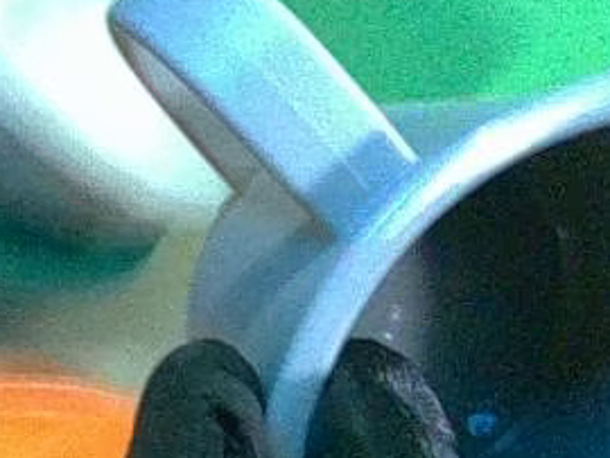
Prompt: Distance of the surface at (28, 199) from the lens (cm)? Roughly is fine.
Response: 32

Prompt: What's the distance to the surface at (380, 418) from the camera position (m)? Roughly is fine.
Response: 0.08

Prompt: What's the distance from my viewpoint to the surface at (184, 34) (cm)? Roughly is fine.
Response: 9

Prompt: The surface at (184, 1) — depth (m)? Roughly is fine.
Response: 0.09

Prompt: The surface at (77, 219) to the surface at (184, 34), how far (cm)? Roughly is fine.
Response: 25

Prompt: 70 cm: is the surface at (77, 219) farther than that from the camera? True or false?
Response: false

